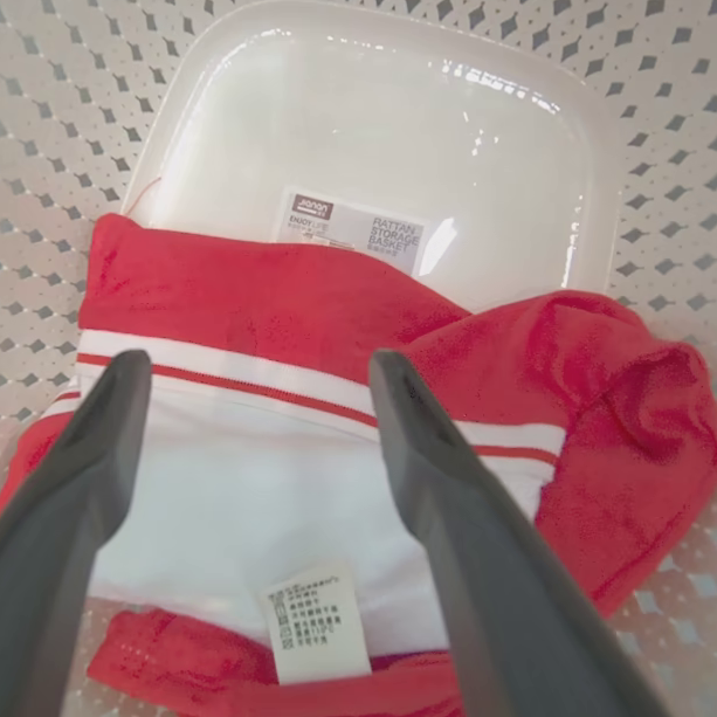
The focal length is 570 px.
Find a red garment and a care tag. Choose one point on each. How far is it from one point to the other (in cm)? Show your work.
Red garment: at (245, 483), depth ≈ 17.0 cm
Care tag: at (315, 624), depth ≈ 16.0 cm
Offset in the image plane ≈ 4.2 cm
Depth offset = 17.0 - 16.0 = 1.0 cm
Straight-line distance = √(offset in the image plane² + depth offset²) = √(4.2² + 1.0²) = 4.3 cm
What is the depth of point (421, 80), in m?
0.230
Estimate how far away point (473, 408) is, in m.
0.176
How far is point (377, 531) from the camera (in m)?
0.164
